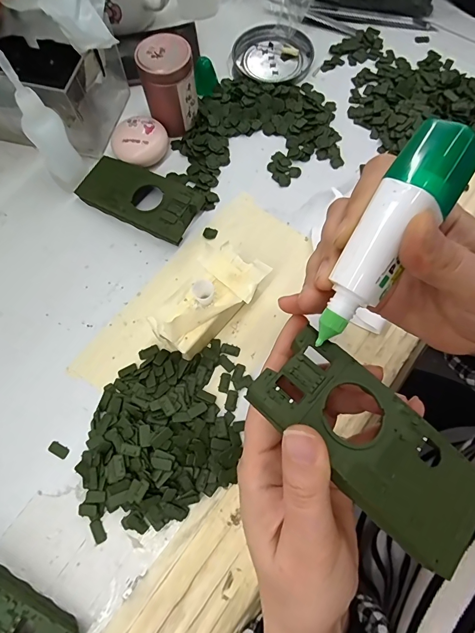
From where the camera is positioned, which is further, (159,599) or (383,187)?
(159,599)

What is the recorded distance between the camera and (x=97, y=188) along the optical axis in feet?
1.02

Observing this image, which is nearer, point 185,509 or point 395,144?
point 185,509

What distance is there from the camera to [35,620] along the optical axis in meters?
0.21

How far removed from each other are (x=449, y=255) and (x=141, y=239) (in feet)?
0.78

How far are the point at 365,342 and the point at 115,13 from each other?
39.4 centimetres

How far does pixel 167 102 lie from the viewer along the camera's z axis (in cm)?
32.1

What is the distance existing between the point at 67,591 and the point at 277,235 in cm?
29.0

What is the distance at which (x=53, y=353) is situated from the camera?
281mm

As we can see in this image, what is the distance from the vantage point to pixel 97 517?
0.24m

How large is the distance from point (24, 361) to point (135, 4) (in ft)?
1.18

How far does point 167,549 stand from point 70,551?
63 mm

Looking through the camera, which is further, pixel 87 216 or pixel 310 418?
pixel 87 216

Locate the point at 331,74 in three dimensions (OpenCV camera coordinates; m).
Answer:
(0.093, -0.241, 0.366)

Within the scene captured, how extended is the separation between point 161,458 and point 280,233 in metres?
0.20

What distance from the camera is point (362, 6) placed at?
0.38 meters

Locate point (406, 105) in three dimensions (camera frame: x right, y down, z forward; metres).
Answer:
(0.153, -0.192, 0.334)

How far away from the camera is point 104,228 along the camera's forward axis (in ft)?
1.04

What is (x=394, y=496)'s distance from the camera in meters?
0.15

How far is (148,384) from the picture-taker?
0.26 meters

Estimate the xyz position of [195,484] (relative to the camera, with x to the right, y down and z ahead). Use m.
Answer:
(-0.027, 0.110, 0.242)

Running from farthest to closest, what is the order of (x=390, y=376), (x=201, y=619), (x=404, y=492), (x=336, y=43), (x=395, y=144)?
(x=336, y=43)
(x=395, y=144)
(x=390, y=376)
(x=201, y=619)
(x=404, y=492)

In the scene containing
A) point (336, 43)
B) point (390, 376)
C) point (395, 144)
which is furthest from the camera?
point (336, 43)
